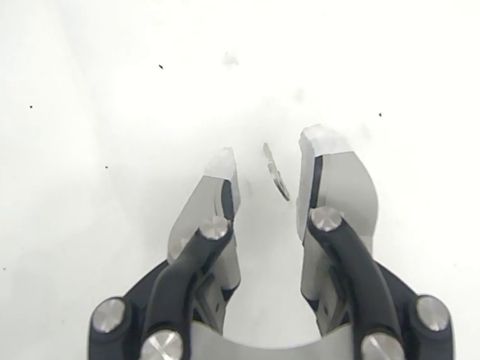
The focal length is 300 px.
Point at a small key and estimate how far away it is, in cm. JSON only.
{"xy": [276, 174], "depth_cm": 15.1}
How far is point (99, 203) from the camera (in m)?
0.148
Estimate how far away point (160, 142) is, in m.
0.153
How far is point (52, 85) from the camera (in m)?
0.153
